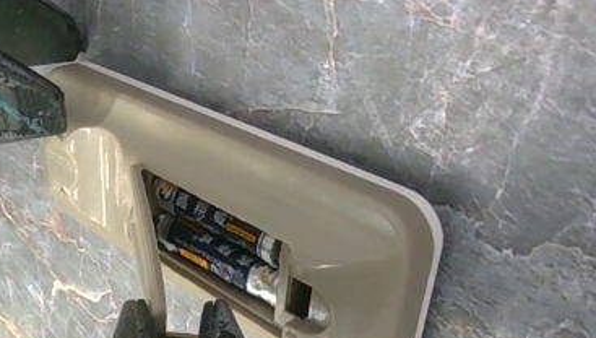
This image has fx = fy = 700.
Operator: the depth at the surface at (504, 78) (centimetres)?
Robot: approx. 13.4cm
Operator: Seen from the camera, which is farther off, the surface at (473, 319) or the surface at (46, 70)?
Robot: the surface at (46, 70)
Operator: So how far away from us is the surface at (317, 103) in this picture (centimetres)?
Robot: approx. 16.2cm
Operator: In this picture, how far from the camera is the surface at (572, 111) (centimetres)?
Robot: approx. 12.7cm
